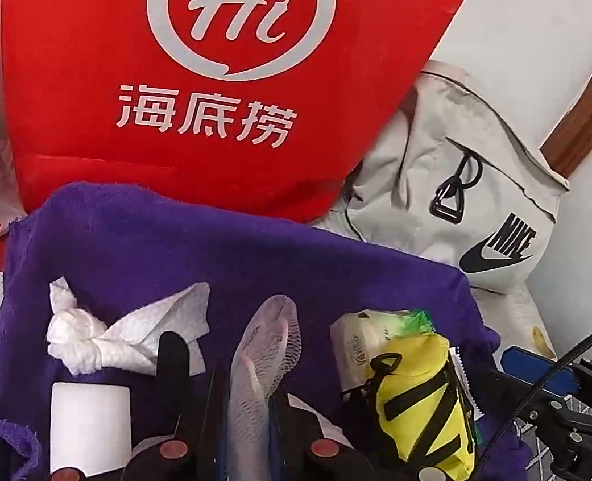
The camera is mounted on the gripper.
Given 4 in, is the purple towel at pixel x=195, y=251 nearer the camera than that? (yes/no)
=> no
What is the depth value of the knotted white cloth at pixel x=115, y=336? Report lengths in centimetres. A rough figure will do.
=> about 14 cm
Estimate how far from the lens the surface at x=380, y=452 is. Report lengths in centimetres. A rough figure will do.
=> about 16 cm
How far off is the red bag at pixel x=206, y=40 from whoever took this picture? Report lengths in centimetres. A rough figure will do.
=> about 14 cm
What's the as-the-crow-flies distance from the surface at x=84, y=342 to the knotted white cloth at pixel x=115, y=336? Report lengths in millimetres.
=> about 16 mm
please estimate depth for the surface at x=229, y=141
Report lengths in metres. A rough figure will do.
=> about 0.19 m
